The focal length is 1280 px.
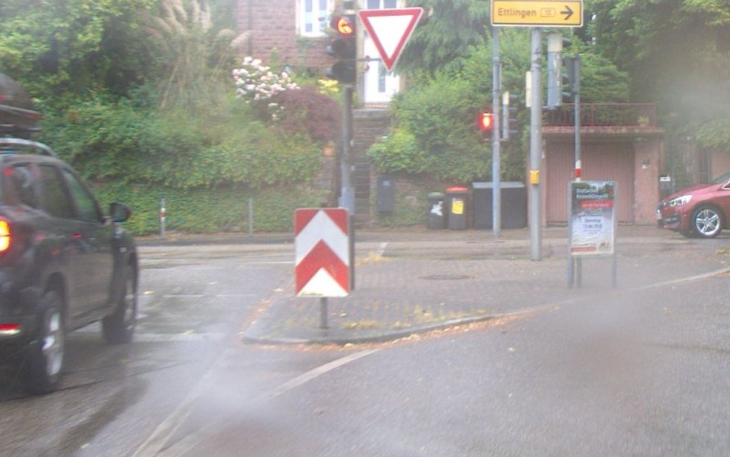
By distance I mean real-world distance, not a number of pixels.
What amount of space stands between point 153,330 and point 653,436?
5.62 m

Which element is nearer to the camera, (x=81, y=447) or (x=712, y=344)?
(x=81, y=447)

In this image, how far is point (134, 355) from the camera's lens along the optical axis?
37.0ft

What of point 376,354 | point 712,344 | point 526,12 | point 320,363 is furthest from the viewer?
point 526,12

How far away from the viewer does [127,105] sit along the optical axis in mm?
35575

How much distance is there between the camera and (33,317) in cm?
844

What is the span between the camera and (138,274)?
11.5 meters

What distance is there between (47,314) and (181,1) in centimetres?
2828

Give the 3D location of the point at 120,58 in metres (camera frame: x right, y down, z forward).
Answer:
(-6.73, -4.51, 36.12)

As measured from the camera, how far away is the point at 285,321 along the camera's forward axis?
11686 millimetres

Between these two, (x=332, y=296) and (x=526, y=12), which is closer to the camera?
(x=332, y=296)

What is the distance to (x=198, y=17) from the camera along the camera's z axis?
36498 millimetres

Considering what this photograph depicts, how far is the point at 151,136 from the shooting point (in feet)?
109

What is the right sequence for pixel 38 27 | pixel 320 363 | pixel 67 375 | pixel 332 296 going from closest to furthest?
1. pixel 67 375
2. pixel 320 363
3. pixel 332 296
4. pixel 38 27

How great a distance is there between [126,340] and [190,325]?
2.04ft

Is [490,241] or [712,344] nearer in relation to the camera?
[712,344]

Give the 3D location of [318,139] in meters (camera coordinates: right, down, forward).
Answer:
(-1.22, -2.25, 34.31)

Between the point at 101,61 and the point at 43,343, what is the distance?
27.3m

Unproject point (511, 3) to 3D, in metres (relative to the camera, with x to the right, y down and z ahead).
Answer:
(2.23, -3.29, 19.38)

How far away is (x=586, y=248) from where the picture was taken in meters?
15.6

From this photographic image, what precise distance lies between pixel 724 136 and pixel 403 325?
22946 mm

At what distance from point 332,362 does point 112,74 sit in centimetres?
2908

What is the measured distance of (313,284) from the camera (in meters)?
11.7
